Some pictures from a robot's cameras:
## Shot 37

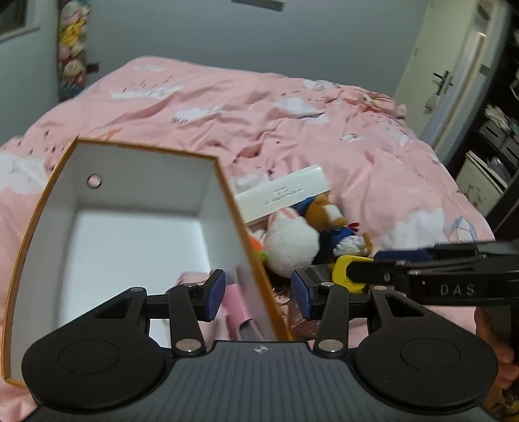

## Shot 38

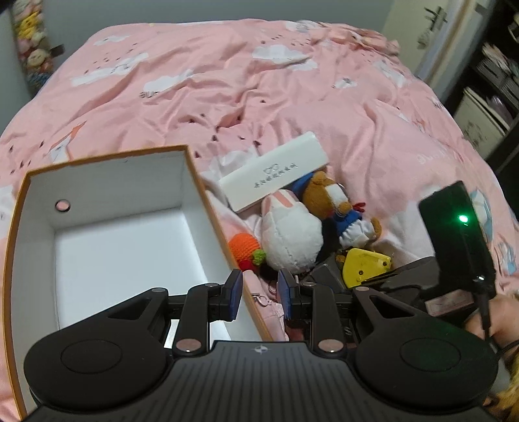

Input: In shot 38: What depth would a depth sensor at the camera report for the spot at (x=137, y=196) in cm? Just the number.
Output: 26.7
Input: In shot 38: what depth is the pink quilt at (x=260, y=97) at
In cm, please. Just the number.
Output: 42.1
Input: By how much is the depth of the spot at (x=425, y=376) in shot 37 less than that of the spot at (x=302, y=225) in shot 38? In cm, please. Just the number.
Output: 22.7
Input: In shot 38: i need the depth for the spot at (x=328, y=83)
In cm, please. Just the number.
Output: 49.1
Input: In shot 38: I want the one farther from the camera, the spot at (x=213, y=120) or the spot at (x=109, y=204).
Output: spot at (x=213, y=120)
